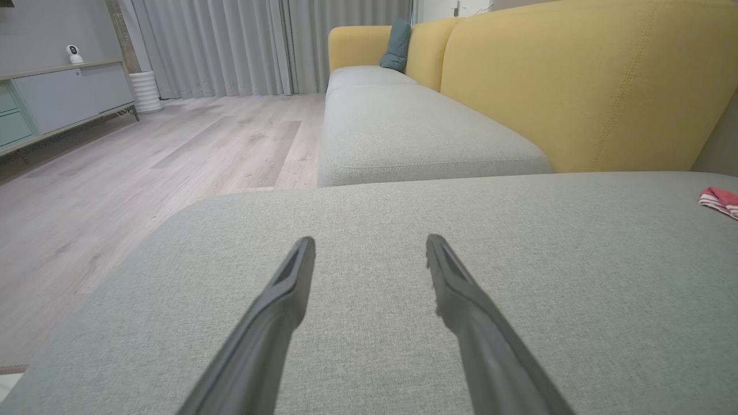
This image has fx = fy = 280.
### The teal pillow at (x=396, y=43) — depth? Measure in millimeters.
That's 2173mm.

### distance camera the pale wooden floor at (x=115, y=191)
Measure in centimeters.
The camera is 128.3cm from the pale wooden floor at (x=115, y=191).

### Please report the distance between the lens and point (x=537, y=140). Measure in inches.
Depth: 30.2in.

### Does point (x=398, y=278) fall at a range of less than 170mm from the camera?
no

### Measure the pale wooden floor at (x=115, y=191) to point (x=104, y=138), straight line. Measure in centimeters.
The distance is about 116.4cm.

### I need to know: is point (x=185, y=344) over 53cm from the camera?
no

